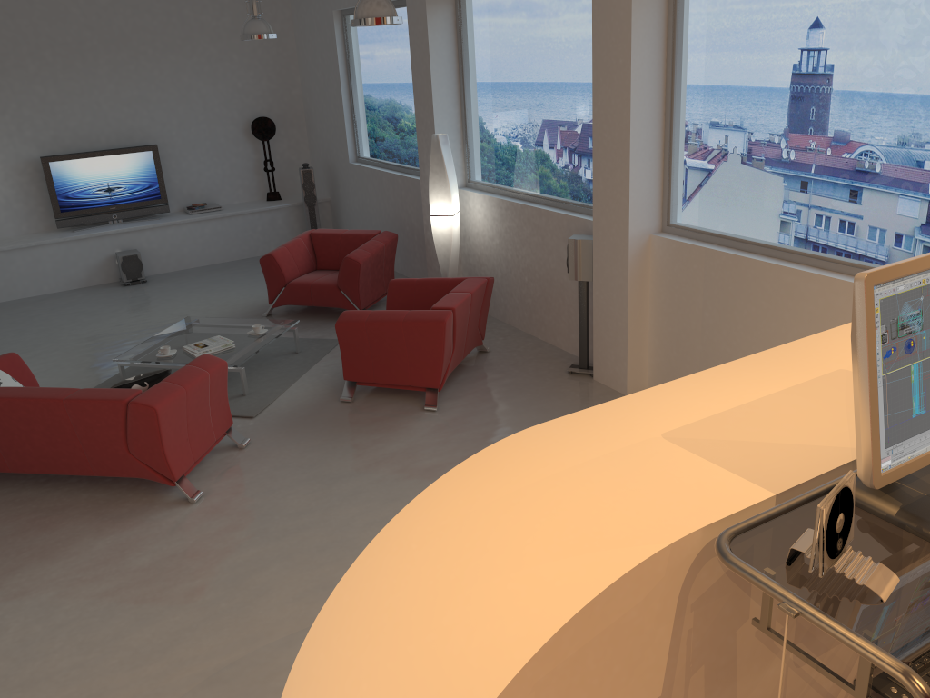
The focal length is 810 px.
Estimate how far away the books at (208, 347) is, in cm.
672.7
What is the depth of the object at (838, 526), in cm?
124.9
